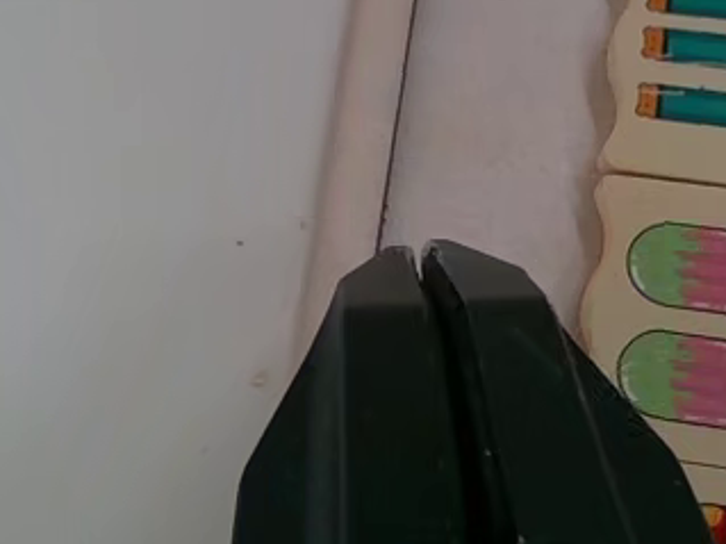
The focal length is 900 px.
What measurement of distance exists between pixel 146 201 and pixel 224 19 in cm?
3.0

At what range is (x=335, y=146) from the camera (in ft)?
0.41

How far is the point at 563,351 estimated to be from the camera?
0.248 ft

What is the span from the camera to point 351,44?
12.8cm

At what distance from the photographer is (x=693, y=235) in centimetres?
11.7

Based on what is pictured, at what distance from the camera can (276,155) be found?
5.01 inches

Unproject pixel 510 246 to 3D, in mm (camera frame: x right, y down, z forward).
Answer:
(20, -3, 121)

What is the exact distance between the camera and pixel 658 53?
0.12 meters

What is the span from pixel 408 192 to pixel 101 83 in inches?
1.94

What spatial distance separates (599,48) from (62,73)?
7.9 centimetres

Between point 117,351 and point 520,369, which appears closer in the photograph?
point 520,369

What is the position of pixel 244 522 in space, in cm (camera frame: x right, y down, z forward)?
(-0.8, 1.8, 6.6)

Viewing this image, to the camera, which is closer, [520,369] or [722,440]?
[520,369]

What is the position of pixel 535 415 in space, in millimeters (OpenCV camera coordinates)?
(13, 11, 69)

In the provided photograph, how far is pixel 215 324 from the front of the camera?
0.12 metres

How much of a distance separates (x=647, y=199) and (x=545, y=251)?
15 millimetres

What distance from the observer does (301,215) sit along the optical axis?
0.411ft

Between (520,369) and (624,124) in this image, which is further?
(624,124)

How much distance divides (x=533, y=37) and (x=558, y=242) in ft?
0.10

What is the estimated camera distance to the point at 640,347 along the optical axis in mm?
115

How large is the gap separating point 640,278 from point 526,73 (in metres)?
0.03
